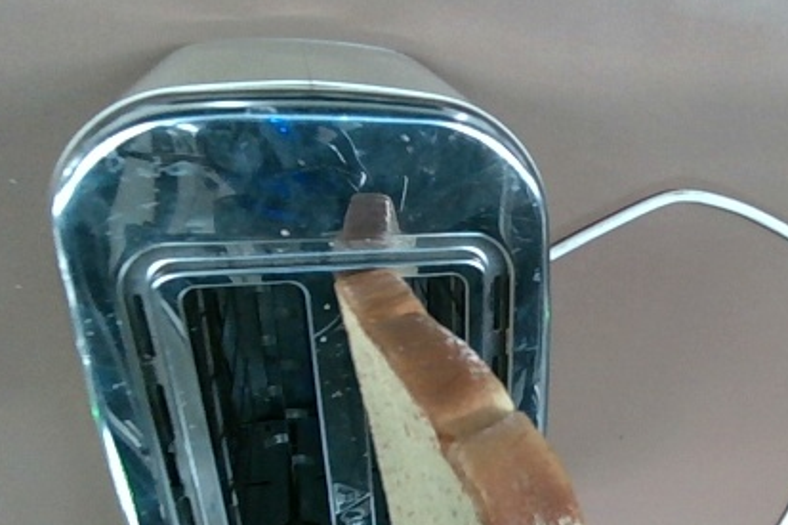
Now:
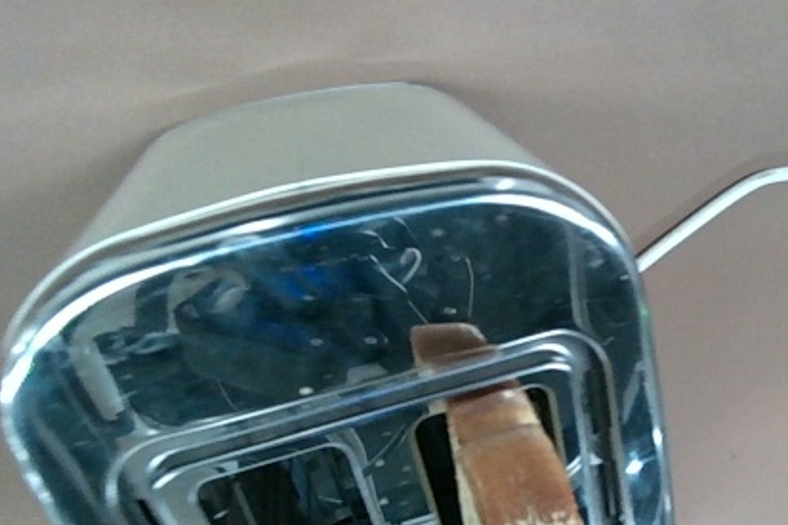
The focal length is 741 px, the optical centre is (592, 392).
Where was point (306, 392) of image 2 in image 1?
[285, 234]
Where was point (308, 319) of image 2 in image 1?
[298, 178]
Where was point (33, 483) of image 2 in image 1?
[61, 264]
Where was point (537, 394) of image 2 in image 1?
[455, 280]
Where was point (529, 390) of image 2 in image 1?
[449, 275]
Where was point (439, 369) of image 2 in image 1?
[386, 244]
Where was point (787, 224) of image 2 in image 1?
[691, 239]
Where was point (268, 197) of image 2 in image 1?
[282, 86]
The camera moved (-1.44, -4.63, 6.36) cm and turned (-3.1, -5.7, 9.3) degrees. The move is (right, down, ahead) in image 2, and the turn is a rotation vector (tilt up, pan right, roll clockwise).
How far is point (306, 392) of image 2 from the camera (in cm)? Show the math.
Match in image 1: (285, 234)
Lens distortion: small
Corrected for the turn = (285, 234) rotated by (3.1, 5.7, -9.3) degrees = (341, 243)
Shift in y = 243 - 392 = -149 px
Pixels from centre = 243 - 392 = -149 px
Depth = (focal length · move down - pixels from centre · move ahead) / shift = (741 · (-4.63) - (-149) · 6.36) / (-149) = (-3430.83 - (-947.64)) / (-149) = -2483.19 / (-149) = 16.7 cm
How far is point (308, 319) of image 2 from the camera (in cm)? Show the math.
Match in image 1: (298, 178)
Lens distortion: small
Corrected for the turn = (298, 178) rotated by (3.1, 5.7, -9.3) degrees = (344, 186)
Shift in y = 186 - 319 = -133 px
Pixels from centre = 186 - 392 = -206 px
Depth = (focal length · move down - pixels from centre · move ahead) / shift = (741 · (-4.63) - (-206) · 6.36) / (-133) = (-3430.83 - (-1310.16)) / (-133) = -2120.67 / (-133) = 15.9 cm
